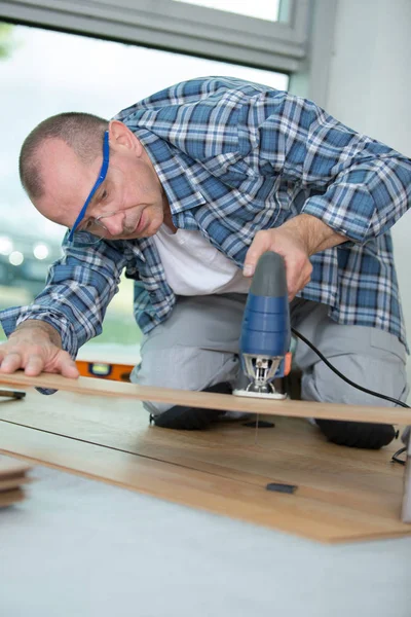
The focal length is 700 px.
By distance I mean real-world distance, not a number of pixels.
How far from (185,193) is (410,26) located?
1.82m

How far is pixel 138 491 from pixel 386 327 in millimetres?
1137

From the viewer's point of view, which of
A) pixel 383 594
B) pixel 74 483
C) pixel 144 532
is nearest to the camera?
pixel 383 594

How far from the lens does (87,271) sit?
6.59 feet

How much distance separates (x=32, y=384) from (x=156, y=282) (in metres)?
0.84

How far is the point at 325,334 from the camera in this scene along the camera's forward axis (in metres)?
2.22

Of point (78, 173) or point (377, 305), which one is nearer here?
point (78, 173)

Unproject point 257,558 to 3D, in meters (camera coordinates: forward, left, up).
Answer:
(0.96, -0.07, -0.34)

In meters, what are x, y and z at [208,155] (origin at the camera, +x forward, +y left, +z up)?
(1.84, -0.01, 0.40)

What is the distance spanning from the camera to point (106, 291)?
6.74ft

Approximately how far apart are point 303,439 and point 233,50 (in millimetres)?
1962

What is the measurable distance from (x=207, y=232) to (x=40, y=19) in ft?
5.47

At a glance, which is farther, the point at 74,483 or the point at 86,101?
the point at 86,101

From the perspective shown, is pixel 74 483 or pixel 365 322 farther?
pixel 365 322

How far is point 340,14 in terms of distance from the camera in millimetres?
3217

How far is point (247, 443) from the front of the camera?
78.1 inches

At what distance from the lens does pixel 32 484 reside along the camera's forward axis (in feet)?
4.14

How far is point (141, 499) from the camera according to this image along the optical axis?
4.03ft

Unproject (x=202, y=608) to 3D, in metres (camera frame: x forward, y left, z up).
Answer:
(0.81, 0.00, -0.34)

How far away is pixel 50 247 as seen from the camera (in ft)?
11.1

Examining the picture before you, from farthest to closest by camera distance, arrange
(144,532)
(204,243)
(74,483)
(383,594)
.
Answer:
(204,243) > (74,483) > (144,532) > (383,594)

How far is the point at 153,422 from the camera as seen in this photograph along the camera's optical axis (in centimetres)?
226

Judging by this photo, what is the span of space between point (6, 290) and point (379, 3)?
2.12 m
